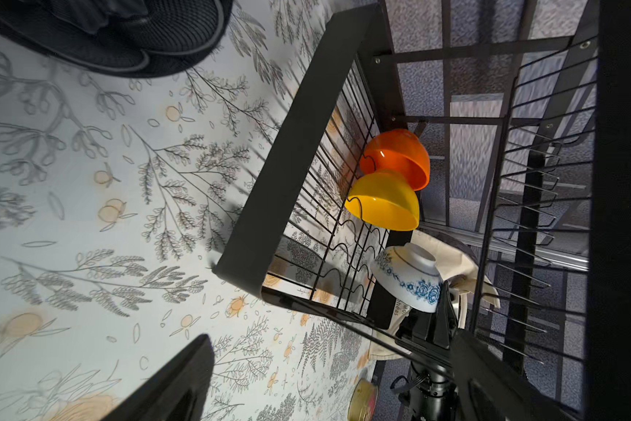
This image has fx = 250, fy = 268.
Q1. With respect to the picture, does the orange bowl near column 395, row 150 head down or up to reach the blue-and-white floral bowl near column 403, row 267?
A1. down

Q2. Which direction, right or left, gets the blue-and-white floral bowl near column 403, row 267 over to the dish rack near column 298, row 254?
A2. left

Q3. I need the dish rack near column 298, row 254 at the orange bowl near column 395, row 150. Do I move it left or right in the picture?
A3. right

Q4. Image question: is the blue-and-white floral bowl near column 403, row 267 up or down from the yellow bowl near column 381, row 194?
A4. down

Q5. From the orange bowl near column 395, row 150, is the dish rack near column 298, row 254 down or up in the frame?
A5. down

